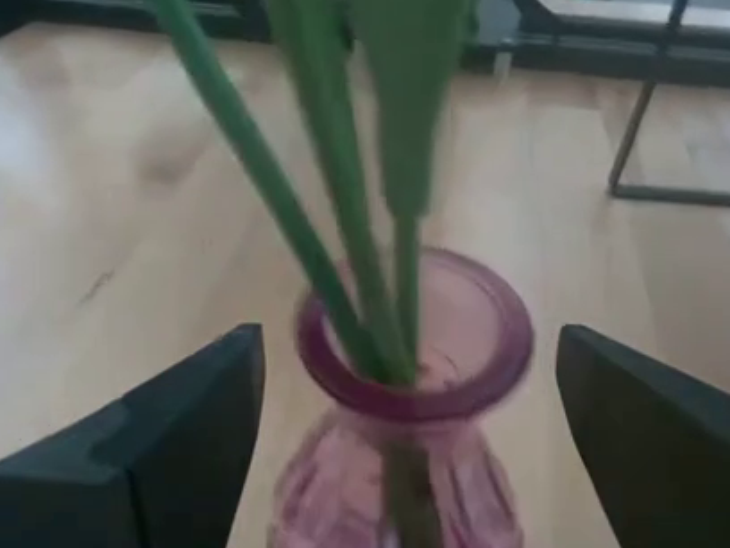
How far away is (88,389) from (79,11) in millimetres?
399

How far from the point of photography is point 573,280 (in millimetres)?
266

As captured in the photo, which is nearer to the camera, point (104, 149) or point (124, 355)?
point (124, 355)

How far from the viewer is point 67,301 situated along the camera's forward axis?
0.25 m

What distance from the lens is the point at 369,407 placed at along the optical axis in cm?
9.0

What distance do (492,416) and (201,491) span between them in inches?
6.01

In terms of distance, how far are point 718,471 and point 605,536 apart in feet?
0.43

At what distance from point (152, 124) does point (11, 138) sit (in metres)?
0.08

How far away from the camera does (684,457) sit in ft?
0.24

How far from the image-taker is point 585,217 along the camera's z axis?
0.30 metres

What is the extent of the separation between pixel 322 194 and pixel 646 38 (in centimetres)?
30.6

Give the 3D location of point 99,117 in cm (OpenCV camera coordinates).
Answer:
(-16.9, -10.0, 36.6)

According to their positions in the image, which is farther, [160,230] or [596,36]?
[596,36]

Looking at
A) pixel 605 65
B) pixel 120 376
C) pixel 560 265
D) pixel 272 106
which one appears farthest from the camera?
pixel 605 65

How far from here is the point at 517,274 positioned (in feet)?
0.88

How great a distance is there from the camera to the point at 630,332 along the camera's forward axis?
0.24m

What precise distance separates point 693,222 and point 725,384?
10.7 centimetres

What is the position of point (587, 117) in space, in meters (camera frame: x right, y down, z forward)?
(0.148, -0.104, 0.382)

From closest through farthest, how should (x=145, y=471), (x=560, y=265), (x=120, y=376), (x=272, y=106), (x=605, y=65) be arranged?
(x=145, y=471), (x=120, y=376), (x=560, y=265), (x=272, y=106), (x=605, y=65)

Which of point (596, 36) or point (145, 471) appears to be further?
point (596, 36)

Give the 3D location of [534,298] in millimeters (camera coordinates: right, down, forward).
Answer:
(74, 10, 256)

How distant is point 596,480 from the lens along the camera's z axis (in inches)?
3.72

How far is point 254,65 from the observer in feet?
1.41
